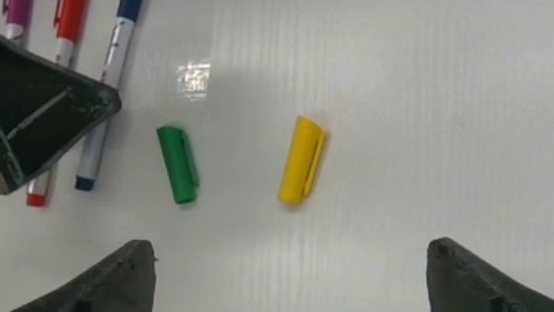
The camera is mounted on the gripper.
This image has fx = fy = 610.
Question: If you traced a finger across the picture starting from its right side, would it hit the green cap near <177, 149> after the yellow cap near <309, 134>?
Answer: Yes

Question: If some code reports x(the yellow cap near <309, 134>) < x(the green cap near <177, 149>) for this photo, which way across the image, right or left, does its x-axis run?
Answer: Left

